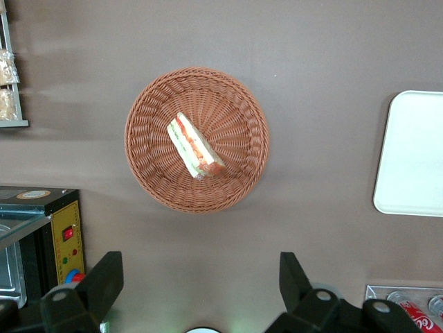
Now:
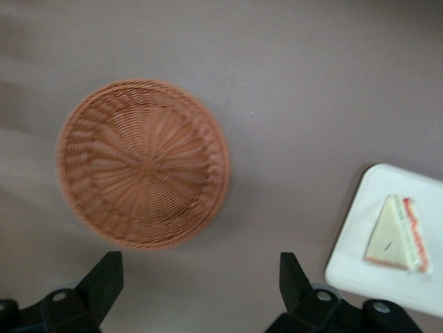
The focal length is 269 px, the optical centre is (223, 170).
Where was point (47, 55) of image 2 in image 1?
[98, 72]
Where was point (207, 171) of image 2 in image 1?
[248, 134]
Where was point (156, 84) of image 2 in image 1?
[190, 71]
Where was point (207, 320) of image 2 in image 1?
[276, 264]
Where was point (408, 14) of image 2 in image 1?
out of view
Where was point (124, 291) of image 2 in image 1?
[202, 253]
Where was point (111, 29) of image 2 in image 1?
[142, 36]
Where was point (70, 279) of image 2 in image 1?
[156, 251]
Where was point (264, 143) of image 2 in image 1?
[292, 99]
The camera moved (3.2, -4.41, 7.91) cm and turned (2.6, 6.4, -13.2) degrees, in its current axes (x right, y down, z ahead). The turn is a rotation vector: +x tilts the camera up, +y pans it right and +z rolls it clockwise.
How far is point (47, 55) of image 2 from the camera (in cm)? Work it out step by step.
Same point in image 1: (98, 72)
Lens distortion: small
Without the rotation = (98, 72) rotated by (-2.6, -6.4, 13.2) degrees = (88, 50)
Parallax in x = 88 - 47 = 41 px
Pixels from centre = 88 - 223 = -135 px
Depth = (focal length * move right - pixels from centre * move ahead) / parallax = (269 * 3.2 - (-135) * 7.91) / 41 = (860.8 - (-1067.85)) / 41 = 1928.65 / 41 = 47.0 cm
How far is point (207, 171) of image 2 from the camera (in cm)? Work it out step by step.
Same point in image 1: (248, 134)
Lens distortion: small
Without the rotation = (248, 134) rotated by (-2.6, -6.4, 13.2) degrees = (224, 150)
Parallax in y = 150 - 171 = -21 px
Pixels from centre = 150 - 170 = -20 px
Depth = (focal length * move down - pixels from centre * move ahead) / parallax = (269 * (-4.41) - (-20) * 7.91) / (-21) = (-1186.29 - (-158.2)) / (-21) = -1028.09 / (-21) = 49.0 cm
